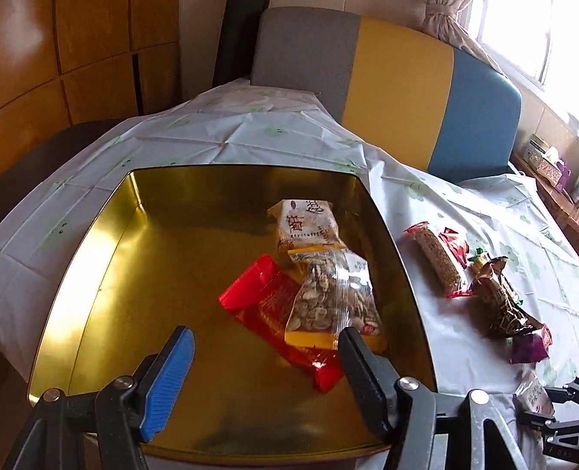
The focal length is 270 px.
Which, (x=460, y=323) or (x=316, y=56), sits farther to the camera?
(x=316, y=56)

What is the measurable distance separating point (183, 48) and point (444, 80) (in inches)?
48.93

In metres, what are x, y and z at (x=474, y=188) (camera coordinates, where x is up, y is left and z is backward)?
(0.197, -0.728, -0.843)

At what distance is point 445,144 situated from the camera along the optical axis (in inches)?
34.05

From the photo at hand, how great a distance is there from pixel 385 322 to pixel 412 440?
17.7cm

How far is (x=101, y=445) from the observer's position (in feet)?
0.119

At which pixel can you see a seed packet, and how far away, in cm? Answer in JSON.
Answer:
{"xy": [331, 298], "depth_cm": 18.6}

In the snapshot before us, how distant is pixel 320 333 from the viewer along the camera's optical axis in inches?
6.88

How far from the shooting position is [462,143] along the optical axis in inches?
33.07

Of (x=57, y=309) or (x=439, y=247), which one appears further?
(x=439, y=247)

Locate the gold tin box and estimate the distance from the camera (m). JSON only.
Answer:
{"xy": [108, 285], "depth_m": 0.210}

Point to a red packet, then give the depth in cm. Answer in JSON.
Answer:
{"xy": [267, 302], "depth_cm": 20.3}

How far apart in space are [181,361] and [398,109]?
40.52 inches

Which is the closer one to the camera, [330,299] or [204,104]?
[330,299]

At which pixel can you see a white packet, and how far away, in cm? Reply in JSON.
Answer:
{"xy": [306, 225], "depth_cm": 26.0}

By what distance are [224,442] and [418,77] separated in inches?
43.31

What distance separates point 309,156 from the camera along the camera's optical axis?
42.5cm

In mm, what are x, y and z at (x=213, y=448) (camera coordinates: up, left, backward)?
(-144, 48, -131)

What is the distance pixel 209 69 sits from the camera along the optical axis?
1159 millimetres

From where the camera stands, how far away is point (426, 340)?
155 millimetres

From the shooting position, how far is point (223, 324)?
0.670ft
